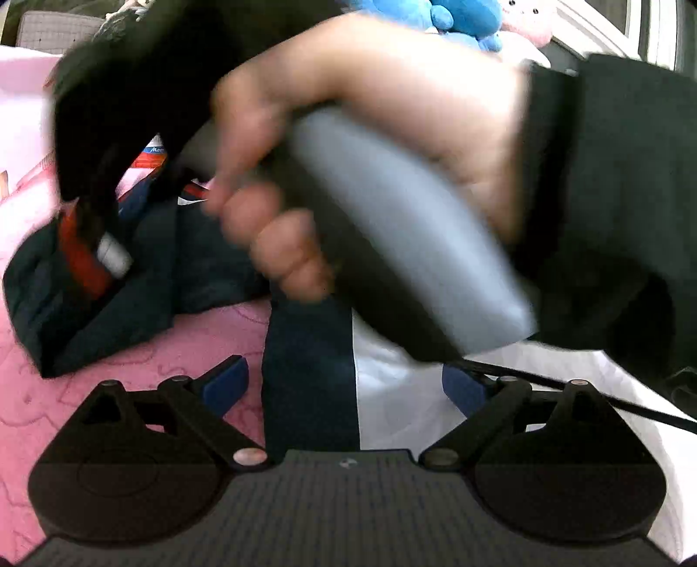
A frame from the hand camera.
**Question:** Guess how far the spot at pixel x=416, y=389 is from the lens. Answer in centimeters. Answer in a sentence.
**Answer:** The spot at pixel x=416, y=389 appears at a camera distance of 15.5 centimeters.

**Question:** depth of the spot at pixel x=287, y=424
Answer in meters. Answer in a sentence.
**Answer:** The range from the camera to the spot at pixel x=287, y=424 is 0.132 meters.

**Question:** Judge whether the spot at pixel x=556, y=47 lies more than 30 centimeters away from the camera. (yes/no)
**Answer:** Yes.

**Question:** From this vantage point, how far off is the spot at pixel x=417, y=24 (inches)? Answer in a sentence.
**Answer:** The distance from the camera to the spot at pixel x=417, y=24 is 15.5 inches.

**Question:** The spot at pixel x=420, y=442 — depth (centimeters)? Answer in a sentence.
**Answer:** The depth of the spot at pixel x=420, y=442 is 14.1 centimeters.

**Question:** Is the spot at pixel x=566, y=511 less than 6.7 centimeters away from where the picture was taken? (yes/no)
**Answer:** Yes.

